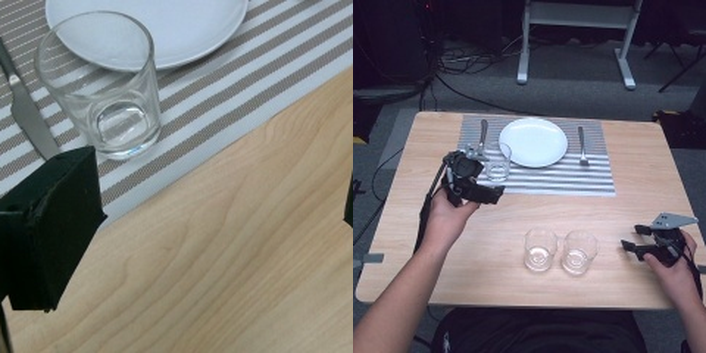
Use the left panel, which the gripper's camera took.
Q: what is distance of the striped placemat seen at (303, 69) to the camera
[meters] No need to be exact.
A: 0.29 m
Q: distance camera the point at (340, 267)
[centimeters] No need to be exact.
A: 22 cm
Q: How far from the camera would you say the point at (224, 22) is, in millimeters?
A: 310 mm
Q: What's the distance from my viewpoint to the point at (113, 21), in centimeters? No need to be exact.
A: 22 cm
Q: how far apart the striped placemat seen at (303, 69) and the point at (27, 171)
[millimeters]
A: 261 mm
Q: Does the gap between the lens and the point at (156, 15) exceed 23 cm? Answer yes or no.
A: yes
